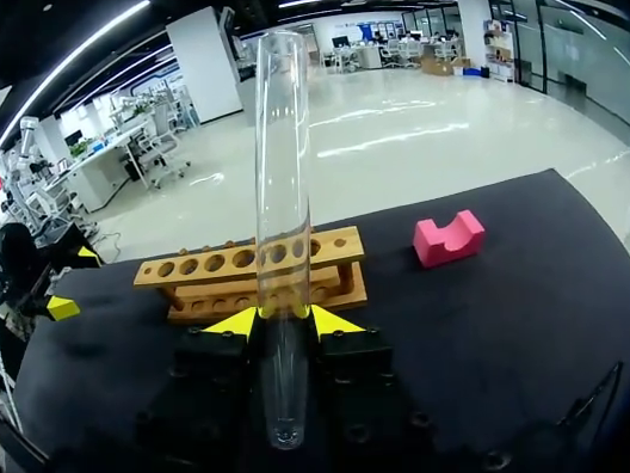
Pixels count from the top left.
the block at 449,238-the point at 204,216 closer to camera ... The block at 449,238
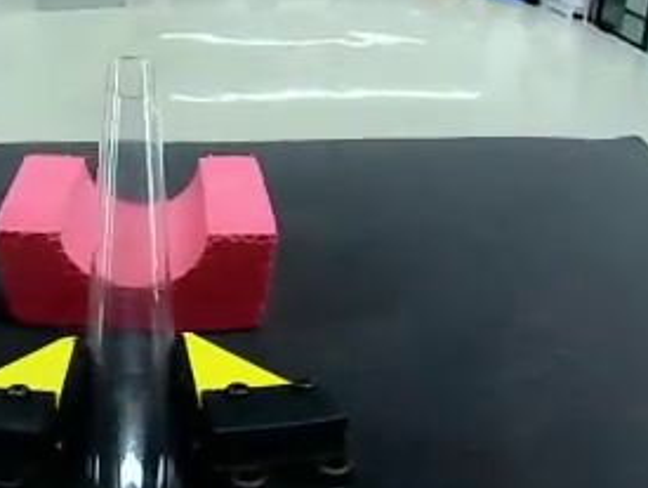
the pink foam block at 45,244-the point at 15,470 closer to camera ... The point at 15,470
